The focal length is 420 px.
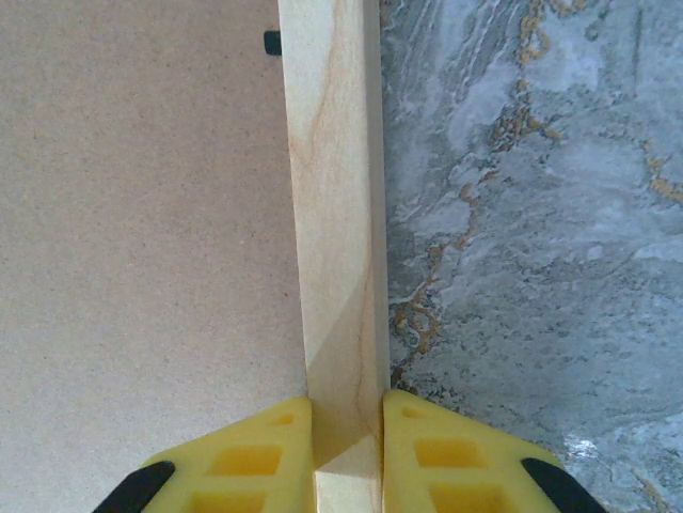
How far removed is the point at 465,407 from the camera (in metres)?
0.095

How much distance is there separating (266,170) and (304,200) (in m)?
0.019

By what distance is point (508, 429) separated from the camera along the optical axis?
0.304 ft

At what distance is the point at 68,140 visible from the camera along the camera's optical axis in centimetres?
10.9

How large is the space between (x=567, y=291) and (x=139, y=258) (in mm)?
103

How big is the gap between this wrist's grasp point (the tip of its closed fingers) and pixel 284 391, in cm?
2.2

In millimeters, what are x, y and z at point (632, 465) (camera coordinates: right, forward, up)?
(61, 86, -44)

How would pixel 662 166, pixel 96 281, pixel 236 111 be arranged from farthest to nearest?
pixel 96 281 > pixel 236 111 > pixel 662 166

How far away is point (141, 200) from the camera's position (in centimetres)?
10.7

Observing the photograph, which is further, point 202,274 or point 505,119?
point 202,274

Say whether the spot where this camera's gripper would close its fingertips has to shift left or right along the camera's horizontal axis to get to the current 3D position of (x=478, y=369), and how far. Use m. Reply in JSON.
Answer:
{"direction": "right", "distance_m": 0.029}

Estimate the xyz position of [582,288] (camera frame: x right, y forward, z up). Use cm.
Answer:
(4.7, 8.2, -0.6)

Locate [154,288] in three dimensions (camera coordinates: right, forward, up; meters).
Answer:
(-0.051, 0.112, -0.008)

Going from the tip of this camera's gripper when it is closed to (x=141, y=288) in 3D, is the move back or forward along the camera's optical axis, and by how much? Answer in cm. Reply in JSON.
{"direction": "forward", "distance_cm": 2.0}

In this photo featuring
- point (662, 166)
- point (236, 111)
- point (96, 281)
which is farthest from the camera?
point (96, 281)

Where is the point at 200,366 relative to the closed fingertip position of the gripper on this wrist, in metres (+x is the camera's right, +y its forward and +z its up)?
(-0.040, 0.020, 0.006)

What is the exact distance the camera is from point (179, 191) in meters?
0.104

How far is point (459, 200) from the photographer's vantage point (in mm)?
85

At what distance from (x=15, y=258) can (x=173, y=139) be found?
6.6 cm

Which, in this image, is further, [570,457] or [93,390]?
[93,390]

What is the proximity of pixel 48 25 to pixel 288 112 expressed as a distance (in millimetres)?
74

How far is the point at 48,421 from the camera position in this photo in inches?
5.30

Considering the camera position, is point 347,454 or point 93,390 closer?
point 347,454

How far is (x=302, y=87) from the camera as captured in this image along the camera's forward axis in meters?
0.078

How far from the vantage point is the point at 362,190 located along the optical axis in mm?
79

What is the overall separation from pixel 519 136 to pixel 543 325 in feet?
0.126

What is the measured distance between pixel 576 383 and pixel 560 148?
48 mm
